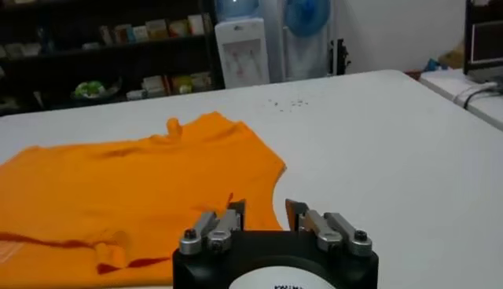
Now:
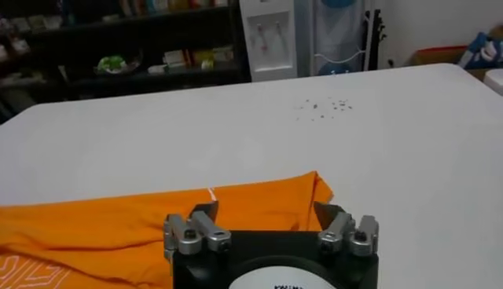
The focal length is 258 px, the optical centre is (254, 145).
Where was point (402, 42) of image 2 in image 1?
[366, 67]
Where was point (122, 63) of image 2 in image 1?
[100, 88]
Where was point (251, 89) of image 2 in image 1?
[222, 95]
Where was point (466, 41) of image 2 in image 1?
[419, 66]
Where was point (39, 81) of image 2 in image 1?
[11, 107]
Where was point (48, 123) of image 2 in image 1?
[16, 130]
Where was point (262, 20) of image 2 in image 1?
[236, 46]
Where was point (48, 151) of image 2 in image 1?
[13, 151]
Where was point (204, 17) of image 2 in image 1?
[183, 45]
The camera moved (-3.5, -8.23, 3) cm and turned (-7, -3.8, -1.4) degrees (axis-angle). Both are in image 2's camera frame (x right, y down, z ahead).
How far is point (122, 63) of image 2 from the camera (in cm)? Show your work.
In image 1: (100, 88)
Lens distortion: small
With the camera's turn undone = (100, 88) rotated by (7, 3.8, 1.4) degrees = (119, 53)
Shift in y = 53 − 63 = -10 px
Pixels from centre = 53 − 145 = -92 px
Depth = (focal length × move down − pixels from centre × move ahead) ÷ shift = (258 × (-8.23) − (-92) × 3) ÷ (-10) = (-2123.34 − (-276)) ÷ (-10) = -1847.34 ÷ (-10) = 184.7 cm
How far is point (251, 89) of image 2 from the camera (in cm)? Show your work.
In image 1: (222, 95)
Lens distortion: small
With the camera's turn undone = (222, 95) rotated by (7, 3.8, 1.4) degrees = (240, 61)
Shift in y = 61 − 89 = -28 px
Pixels from centre = 61 − 145 = -84 px
Depth = (focal length × move down − pixels from centre × move ahead) ÷ shift = (258 × (-8.23) − (-84) × 3) ÷ (-28) = (-2123.34 − (-252)) ÷ (-28) = -1871.34 ÷ (-28) = 66.8 cm
